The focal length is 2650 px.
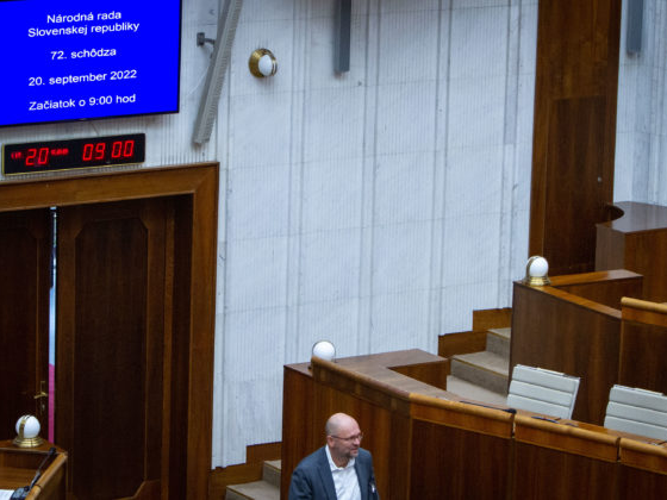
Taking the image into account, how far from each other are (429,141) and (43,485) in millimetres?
5290

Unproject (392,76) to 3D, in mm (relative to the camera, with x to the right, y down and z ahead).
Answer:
(354, -1041, 15914)

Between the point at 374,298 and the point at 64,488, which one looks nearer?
the point at 64,488

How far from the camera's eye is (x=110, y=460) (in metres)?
15.3

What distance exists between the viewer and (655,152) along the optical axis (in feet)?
58.2

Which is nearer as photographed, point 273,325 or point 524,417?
point 524,417

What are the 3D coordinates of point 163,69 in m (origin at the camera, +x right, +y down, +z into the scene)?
(-0.91, -0.97, 14.20)

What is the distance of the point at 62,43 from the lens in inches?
534

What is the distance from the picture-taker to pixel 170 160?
47.8 feet

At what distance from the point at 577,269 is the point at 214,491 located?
342 centimetres

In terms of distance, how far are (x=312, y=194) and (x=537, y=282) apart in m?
1.49

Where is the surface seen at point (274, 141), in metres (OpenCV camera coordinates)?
(-0.34, -0.63, 15.25)

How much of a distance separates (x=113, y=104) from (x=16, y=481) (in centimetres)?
261

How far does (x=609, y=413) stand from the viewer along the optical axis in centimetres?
1294

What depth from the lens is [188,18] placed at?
1438cm

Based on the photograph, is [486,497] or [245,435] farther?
[245,435]

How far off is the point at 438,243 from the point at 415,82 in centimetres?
110

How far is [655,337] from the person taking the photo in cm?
1357

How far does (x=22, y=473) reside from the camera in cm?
1242

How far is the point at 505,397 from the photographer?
53.0ft

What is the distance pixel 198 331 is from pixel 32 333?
1.02 m
